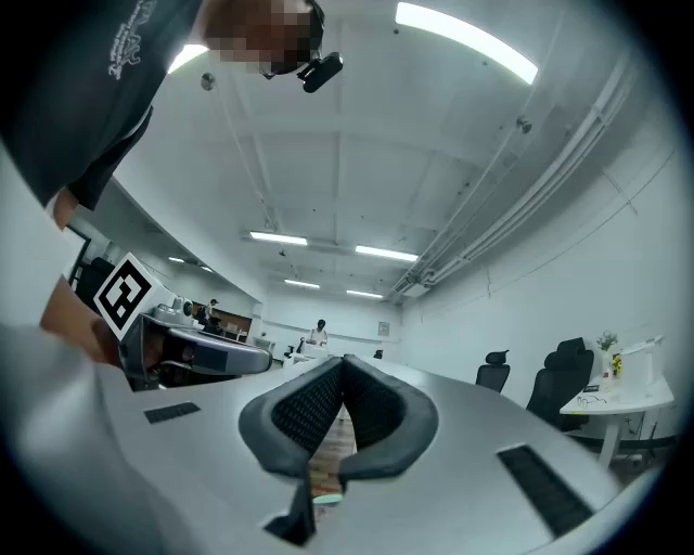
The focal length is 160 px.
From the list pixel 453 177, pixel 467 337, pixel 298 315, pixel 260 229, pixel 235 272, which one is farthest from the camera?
pixel 298 315

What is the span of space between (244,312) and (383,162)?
253.87 inches

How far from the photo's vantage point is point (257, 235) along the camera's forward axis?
13.003 ft

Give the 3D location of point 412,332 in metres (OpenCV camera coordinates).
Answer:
(2.235, 1.870, 5.013)

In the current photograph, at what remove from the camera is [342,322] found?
20.006 ft

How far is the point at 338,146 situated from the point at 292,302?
221.00 inches

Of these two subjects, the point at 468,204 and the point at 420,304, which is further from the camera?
the point at 420,304

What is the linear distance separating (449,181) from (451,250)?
162.6 centimetres

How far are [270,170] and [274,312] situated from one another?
517.2cm

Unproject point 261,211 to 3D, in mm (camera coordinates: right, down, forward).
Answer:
(-1965, -1513, 3498)

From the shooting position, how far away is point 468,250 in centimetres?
236.8

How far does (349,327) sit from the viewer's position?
6.01 m

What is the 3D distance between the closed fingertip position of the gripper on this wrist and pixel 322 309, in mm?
6375

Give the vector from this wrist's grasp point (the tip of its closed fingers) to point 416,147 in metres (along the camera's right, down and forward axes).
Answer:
(1.083, -1.962, 1.854)

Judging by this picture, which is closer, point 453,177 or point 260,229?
point 453,177

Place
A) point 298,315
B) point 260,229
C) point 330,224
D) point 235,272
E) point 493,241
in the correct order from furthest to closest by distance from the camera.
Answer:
point 298,315 → point 235,272 → point 260,229 → point 330,224 → point 493,241

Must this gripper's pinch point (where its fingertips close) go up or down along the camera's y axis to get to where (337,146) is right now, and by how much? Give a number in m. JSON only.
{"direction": "up", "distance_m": 2.036}

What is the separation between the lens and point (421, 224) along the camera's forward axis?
3.20 m

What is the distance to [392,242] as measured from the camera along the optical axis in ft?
12.46

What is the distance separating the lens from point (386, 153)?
6.983ft

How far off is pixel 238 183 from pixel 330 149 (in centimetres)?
213.5

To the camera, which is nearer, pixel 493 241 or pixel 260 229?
pixel 493 241

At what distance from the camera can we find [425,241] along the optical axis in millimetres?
3554

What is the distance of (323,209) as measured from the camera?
128.52 inches

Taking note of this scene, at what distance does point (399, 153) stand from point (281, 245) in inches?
140.05

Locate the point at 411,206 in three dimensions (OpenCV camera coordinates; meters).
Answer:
(1.283, -1.333, 2.885)

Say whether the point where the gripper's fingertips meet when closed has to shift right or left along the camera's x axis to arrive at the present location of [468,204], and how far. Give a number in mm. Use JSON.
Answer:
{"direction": "right", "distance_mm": 2184}
